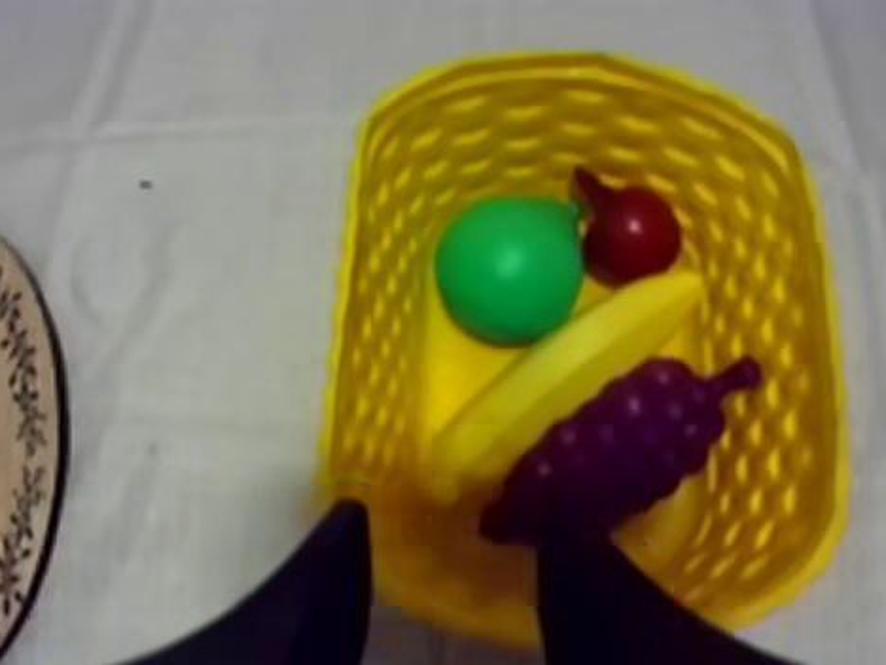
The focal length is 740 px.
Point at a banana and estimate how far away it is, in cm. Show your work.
Position in the image: (567, 389)
Edge pixels: (431, 480), (691, 273)
Size in pixels = √((691 - 431)² + (480 - 273)²) = 332 px
Physical size ≈ 14.2 cm
Distance = focal length · physical size / size in pixels = 740 · 14.2 / 332 = 31.7 cm
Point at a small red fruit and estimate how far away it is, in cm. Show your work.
Position in the image: (629, 230)
Edge pixels: (587, 229), (675, 217)
Size in pixels = √((675 - 587)² + (229 - 217)²) = 89 px
Physical size ≈ 4.2 cm
Distance = focal length · physical size / size in pixels = 740 · 4.2 / 89 = 34.9 cm
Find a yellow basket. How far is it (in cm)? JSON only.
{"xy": [782, 360], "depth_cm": 28.2}
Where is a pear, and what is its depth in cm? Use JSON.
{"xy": [510, 268], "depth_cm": 30.2}
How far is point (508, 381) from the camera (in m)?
0.309
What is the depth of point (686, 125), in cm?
29.6
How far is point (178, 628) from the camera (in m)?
0.304
